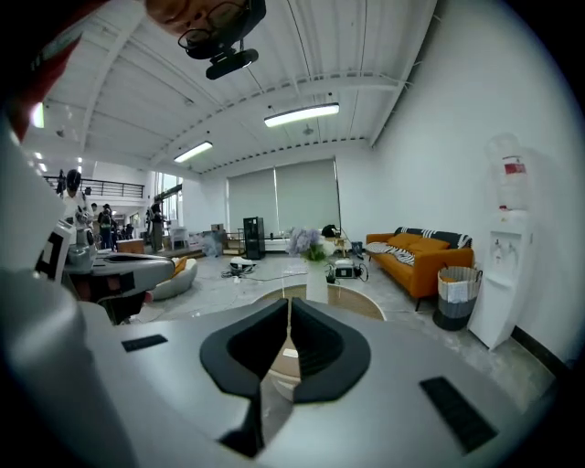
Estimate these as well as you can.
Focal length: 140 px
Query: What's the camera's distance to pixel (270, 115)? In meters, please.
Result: Relative to the camera, pixel (270, 115) sits at a depth of 2.041m.
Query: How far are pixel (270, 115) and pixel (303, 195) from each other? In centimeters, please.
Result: A straight line from pixel (270, 115) to pixel (303, 195) would be 205.8cm long.
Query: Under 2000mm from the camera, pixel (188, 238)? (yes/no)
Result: no
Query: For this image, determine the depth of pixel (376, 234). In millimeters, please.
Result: Pixel (376, 234) lies at roughly 2375mm from the camera.
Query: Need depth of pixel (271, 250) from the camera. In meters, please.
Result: The distance from the camera to pixel (271, 250) is 3.777m.
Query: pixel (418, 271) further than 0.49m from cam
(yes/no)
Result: yes
